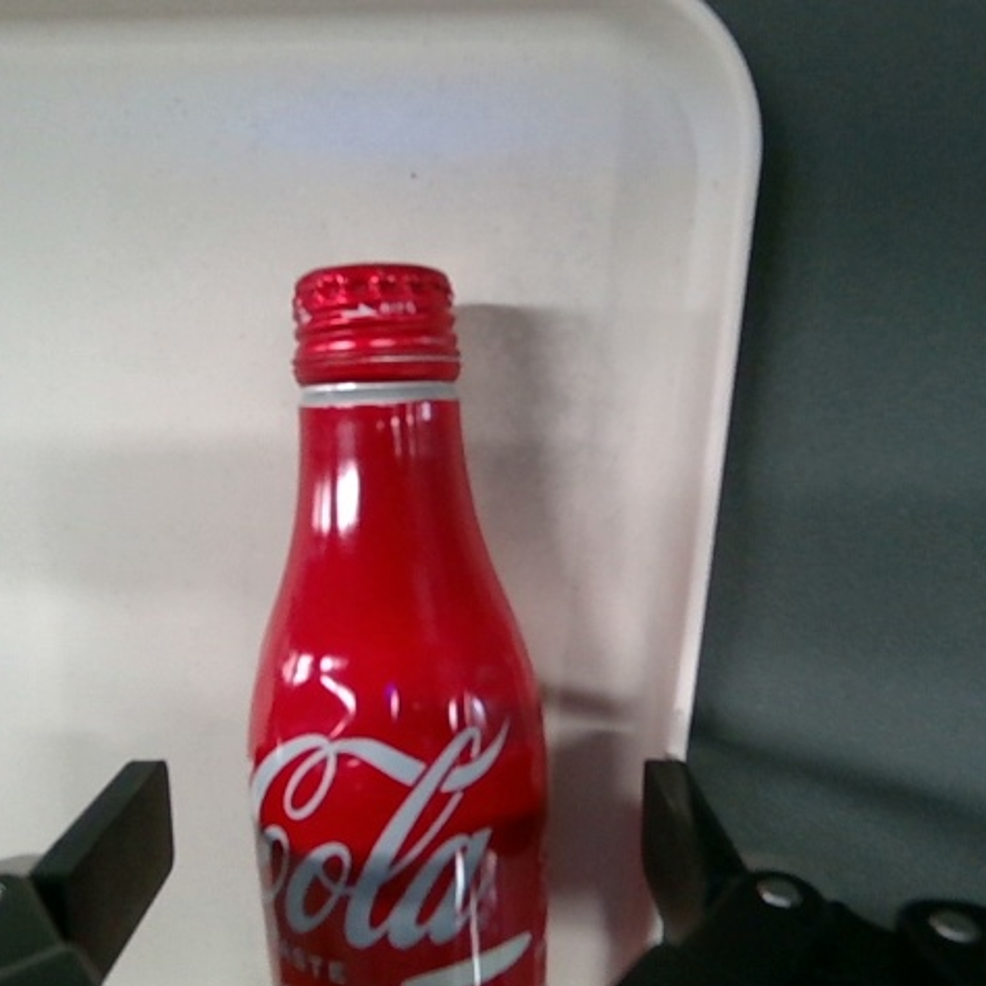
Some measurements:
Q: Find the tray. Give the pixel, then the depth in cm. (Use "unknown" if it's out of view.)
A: (23,313), 19 centimetres
